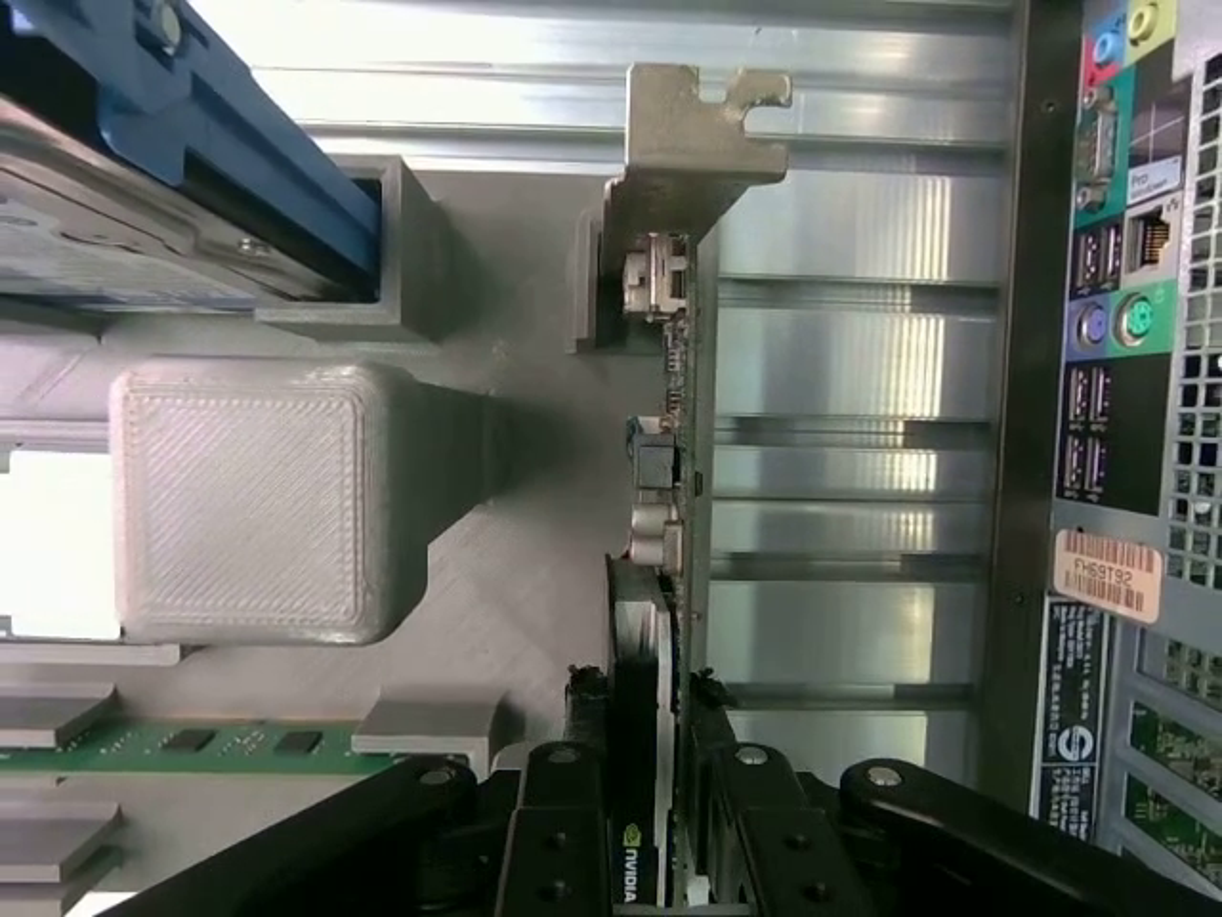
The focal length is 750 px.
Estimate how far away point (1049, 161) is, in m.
0.20
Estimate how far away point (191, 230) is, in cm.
11.1
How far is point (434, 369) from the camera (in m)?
0.21
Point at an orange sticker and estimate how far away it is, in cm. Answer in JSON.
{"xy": [1108, 574], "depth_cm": 18.4}
